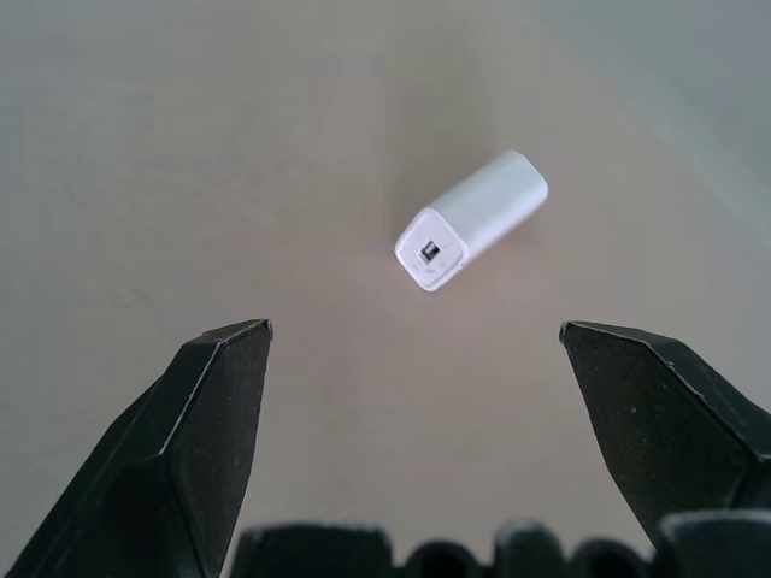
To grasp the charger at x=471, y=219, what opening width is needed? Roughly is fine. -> 2 cm
